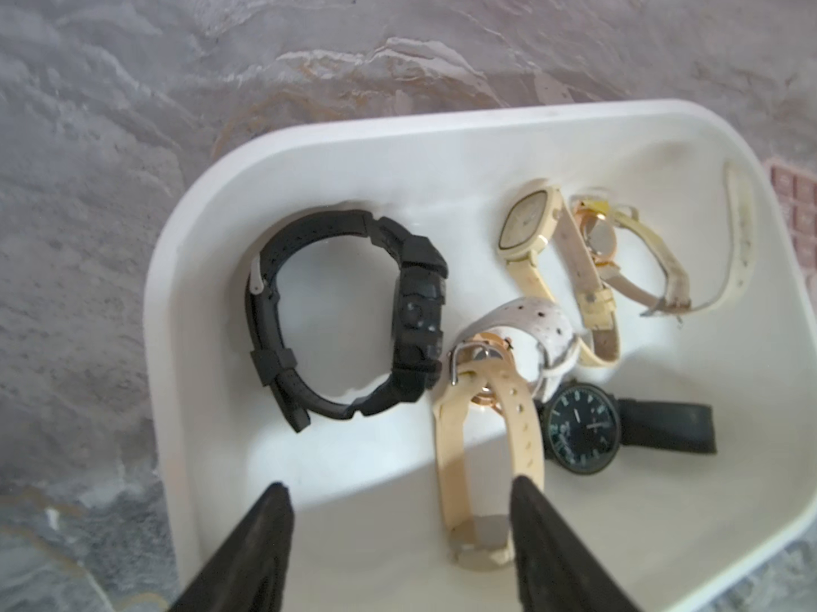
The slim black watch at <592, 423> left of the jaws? No.
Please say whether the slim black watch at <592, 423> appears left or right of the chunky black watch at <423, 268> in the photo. right
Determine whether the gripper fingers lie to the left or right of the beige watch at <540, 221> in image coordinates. left
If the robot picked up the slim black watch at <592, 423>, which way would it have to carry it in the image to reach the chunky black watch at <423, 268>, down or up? up
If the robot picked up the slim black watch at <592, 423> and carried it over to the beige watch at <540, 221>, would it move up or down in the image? up
